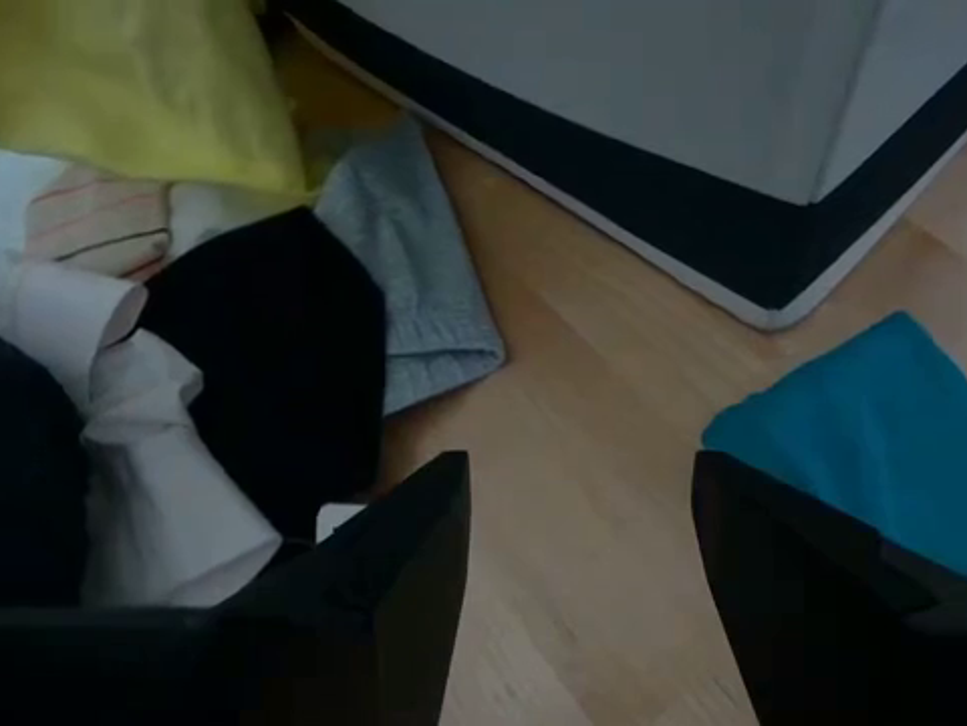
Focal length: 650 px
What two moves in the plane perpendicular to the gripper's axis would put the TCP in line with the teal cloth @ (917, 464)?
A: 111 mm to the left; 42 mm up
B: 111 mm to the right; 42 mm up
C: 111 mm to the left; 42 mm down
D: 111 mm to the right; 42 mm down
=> D: 111 mm to the right; 42 mm down
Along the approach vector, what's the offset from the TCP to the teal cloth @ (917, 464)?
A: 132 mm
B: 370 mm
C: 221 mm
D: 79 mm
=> D: 79 mm
